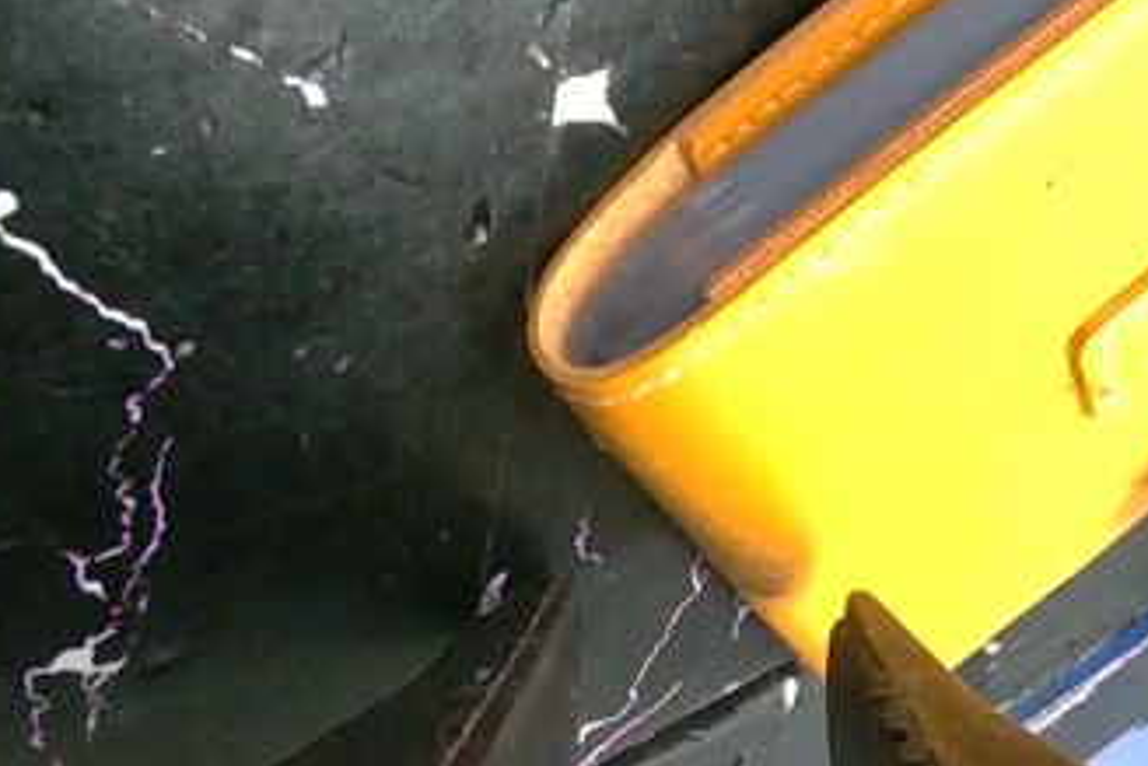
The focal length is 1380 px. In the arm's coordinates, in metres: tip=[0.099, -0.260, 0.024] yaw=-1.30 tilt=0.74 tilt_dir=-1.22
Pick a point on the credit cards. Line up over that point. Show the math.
Credit cards: pixel (908, 78)
Spot straight below the gripper: (626, 554)
Gap right in the picture ≈ 0.024 m
Gap up in the picture ≈ 0.058 m
Picture right, in the arm's axes = (cos(yaw), sin(yaw)) = (cos(-1.30), sin(-1.30)) = (0.267, -0.964)
Picture up, in the arm's axes = (-sin(yaw), cos(yaw)) = (0.964, 0.267)
Move = gap right × picture right + gap up × picture up = 0.024 × (0.267, -0.964) + 0.058 × (0.964, 0.267) = (0.062, -0.008) m
Target = tip + move = (0.099, -0.260) + (0.062, -0.008) = (0.161, -0.268) m
Distance to move = √(0.062² + (-0.008)²) = 0.063 m
Lined up to begin with (within 0.02 m)? 0.063 ≥ 0.02, so no
